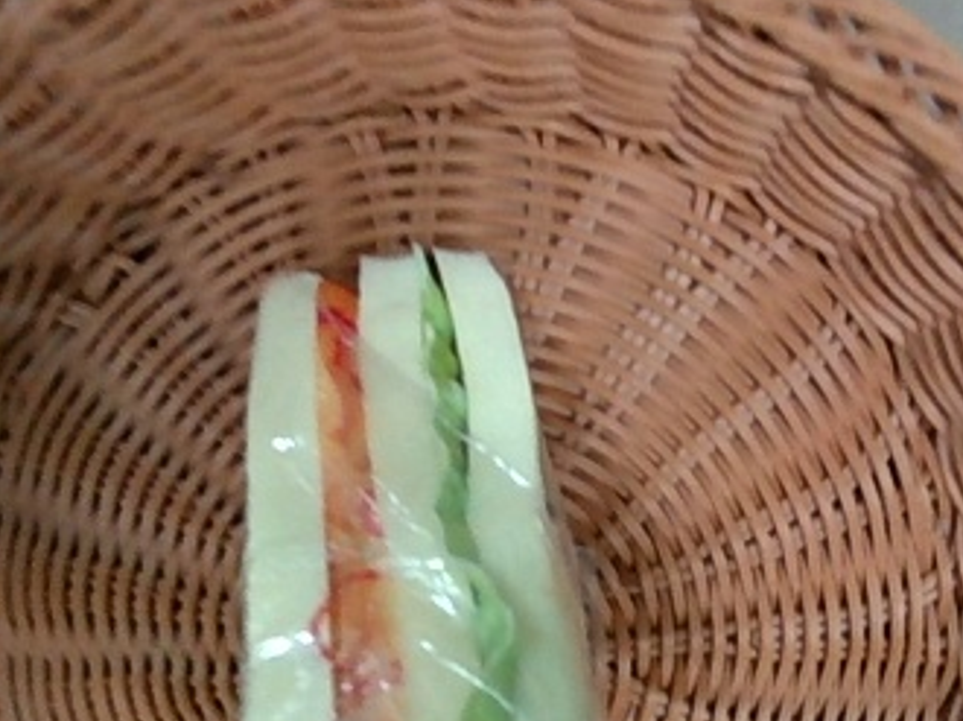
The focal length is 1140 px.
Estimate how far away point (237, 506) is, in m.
0.243
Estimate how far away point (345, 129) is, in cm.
22.8
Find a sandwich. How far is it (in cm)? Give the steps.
Location: (421, 678)
Edge pixels: (243, 665), (588, 665)
Apparent span = 588 − 243 = 345 px
Real span ≈ 5.2 cm
Distance = focal length × real span ÷ apparent span = 1140 × 5.2 ÷ 345 = 17.2 cm
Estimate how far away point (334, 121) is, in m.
0.228
